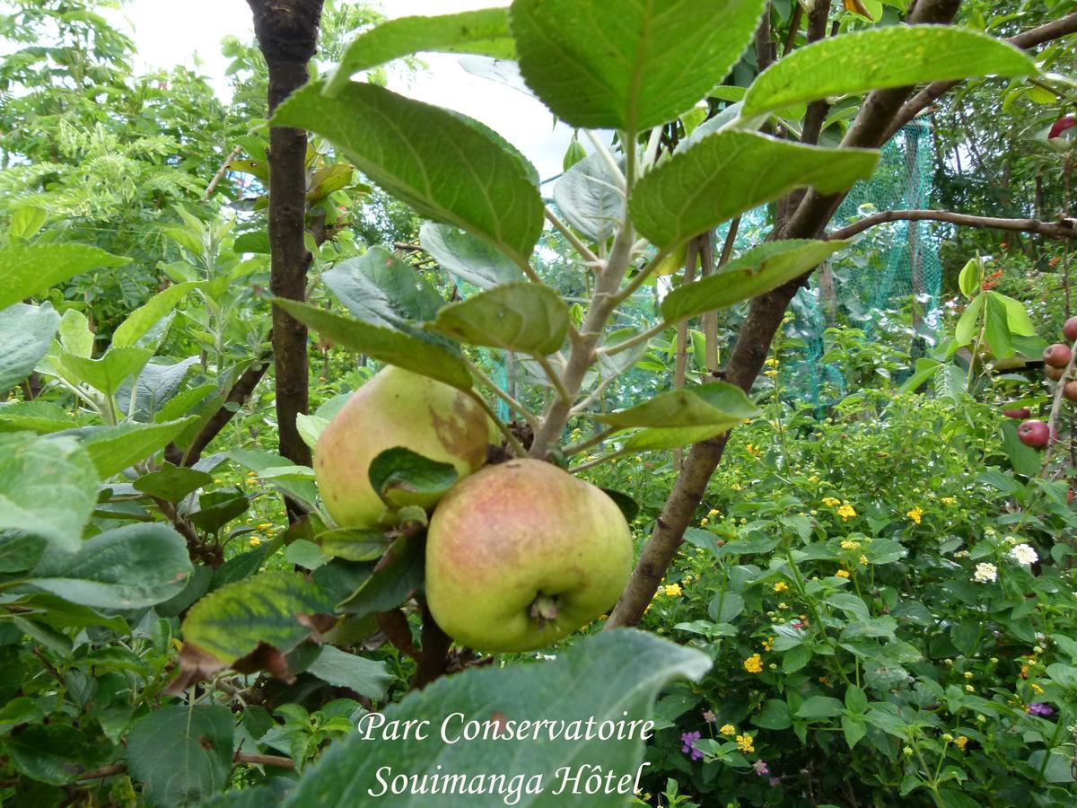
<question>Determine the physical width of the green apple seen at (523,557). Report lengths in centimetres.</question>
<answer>around 7.3 centimetres</answer>
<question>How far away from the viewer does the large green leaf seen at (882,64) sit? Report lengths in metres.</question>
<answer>around 0.301 metres</answer>
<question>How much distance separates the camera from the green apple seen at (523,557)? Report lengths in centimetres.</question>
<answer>around 32.8 centimetres</answer>
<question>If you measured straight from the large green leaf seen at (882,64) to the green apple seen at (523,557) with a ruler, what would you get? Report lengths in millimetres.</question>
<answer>around 193 millimetres</answer>
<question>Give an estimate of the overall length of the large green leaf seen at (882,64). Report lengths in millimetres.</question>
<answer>around 84 millimetres</answer>
